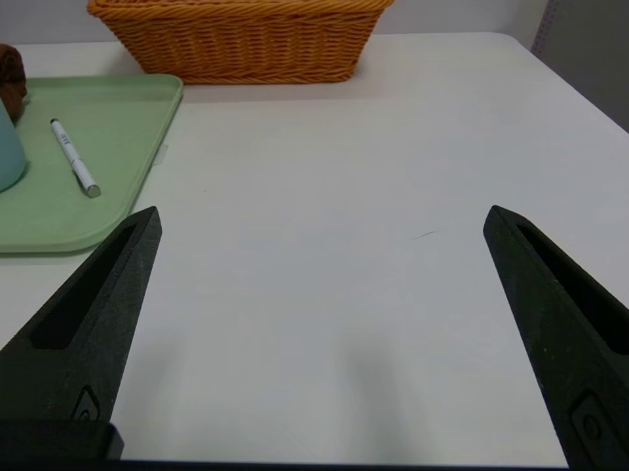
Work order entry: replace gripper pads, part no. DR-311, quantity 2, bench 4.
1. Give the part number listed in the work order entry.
DR-311
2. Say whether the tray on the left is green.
yes
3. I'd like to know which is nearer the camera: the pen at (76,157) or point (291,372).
point (291,372)
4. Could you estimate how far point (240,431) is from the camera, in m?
0.182 meters
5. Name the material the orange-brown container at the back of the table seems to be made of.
woven wicker
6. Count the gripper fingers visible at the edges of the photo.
two
